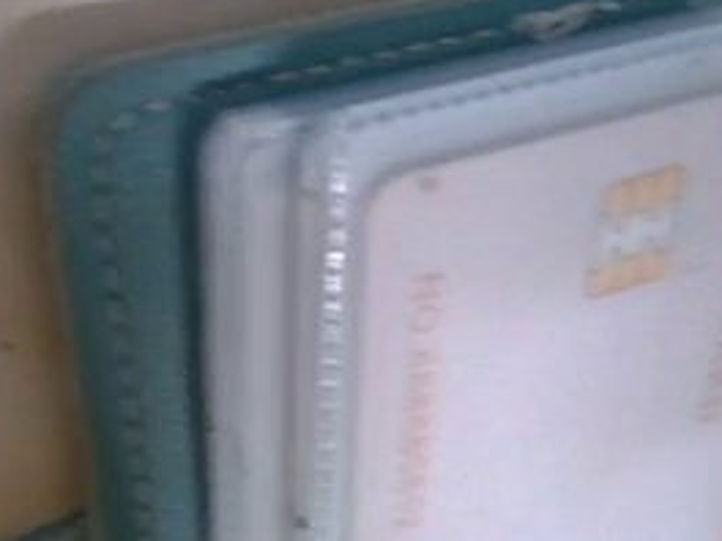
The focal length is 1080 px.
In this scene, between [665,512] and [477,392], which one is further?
[665,512]

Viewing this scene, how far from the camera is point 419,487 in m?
0.10

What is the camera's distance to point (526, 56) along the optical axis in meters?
0.09

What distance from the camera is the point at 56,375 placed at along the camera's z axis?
0.09 m

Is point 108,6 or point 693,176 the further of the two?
point 693,176

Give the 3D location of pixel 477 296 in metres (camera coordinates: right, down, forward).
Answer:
(0.009, 0.002, 0.091)

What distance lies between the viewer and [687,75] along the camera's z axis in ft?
0.30

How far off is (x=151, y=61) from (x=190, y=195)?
0.01 metres

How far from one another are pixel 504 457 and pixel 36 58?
0.06 m

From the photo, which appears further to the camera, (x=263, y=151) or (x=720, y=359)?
(x=720, y=359)

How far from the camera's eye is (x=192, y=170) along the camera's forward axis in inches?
3.05

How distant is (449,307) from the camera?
9.0 centimetres

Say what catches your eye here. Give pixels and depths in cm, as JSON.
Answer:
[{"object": "holder", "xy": [127, 321], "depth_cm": 8.0}, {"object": "pink card", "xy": [594, 403], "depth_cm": 10.5}]

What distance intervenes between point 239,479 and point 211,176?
2.8 centimetres

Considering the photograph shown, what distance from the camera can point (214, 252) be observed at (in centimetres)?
7.9

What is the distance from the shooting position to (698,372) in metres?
0.11

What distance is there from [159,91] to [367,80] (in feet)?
0.05

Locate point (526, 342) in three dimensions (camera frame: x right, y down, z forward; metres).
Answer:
(0.014, 0.006, 0.097)
